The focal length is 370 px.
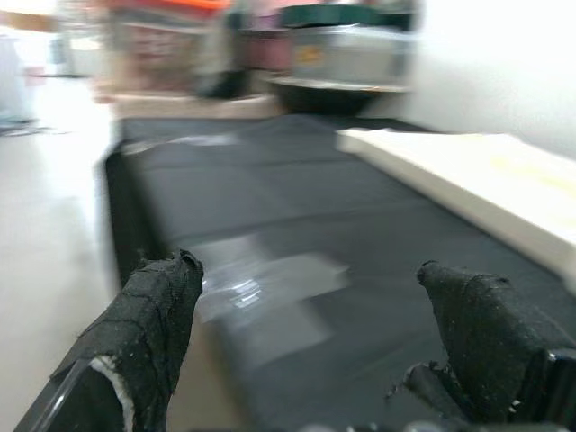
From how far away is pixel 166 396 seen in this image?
0.256 ft

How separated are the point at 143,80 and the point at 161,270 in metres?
1.147

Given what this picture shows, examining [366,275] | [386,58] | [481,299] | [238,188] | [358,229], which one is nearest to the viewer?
[481,299]

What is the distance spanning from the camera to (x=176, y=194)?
0.447 m

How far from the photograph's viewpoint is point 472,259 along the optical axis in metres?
0.371

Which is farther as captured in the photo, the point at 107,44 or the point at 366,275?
the point at 107,44

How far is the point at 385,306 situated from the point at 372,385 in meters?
0.082

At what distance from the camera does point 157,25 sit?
40.68 inches

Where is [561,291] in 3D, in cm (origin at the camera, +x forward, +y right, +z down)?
(33.2, 24.2, 6.7)

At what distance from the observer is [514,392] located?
2.63 inches

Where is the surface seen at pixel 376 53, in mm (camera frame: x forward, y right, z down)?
(971, 222, -432)

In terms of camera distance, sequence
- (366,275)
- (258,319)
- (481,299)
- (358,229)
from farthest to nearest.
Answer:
(358,229), (366,275), (258,319), (481,299)

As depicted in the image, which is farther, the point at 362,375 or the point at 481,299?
the point at 362,375

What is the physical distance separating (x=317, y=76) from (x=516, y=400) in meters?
1.035

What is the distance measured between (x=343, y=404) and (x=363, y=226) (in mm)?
243

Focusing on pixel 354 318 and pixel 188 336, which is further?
pixel 354 318

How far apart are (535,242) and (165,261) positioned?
42.4cm

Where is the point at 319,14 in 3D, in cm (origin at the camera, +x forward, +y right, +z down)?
(94.2, 7.0, -51.9)

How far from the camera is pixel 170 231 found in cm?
37.0

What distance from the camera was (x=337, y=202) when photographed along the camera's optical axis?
0.482m

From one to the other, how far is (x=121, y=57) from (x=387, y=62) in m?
0.744

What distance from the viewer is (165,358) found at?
7.7cm

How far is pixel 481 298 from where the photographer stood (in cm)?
7.9
